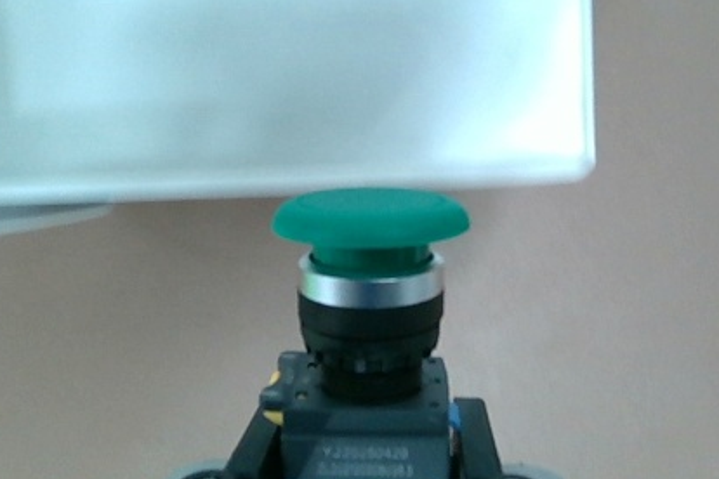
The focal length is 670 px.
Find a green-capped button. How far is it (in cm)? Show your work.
Pixel: (367, 233)
Endpoints: (284, 237), (468, 225)
Size in pixels = √((468 - 284)² + (237 - 225)²) = 184 px
True size ≈ 3.4 cm
Distance = focal length × true size / size in pixels = 670 × 3.4 / 184 = 12.4 cm
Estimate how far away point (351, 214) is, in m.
0.123
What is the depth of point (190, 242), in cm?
34.7
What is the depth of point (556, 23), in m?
0.270
